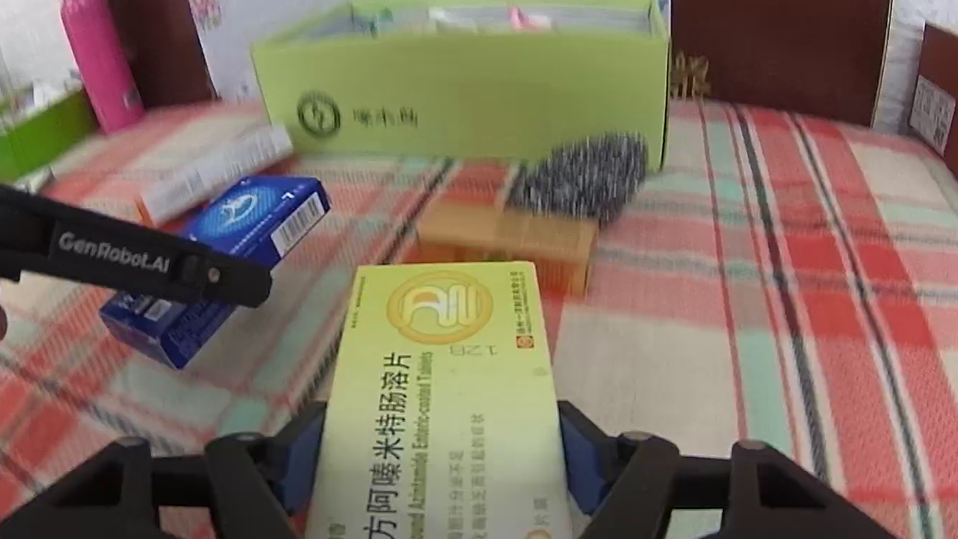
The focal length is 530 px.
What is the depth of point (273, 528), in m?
0.064
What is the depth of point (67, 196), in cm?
40.8
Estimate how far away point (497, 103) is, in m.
0.307
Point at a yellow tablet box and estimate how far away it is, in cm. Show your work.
Location: (442, 392)
Edge pixels: (325, 416), (557, 413)
Size in the image = √((557 − 325)² + (416 − 413)²) = 232 px
Physical size ≈ 5.8 cm
Depth = focal length × physical size ÷ size in the image = 530 × 5.8 ÷ 232 = 13.2 cm
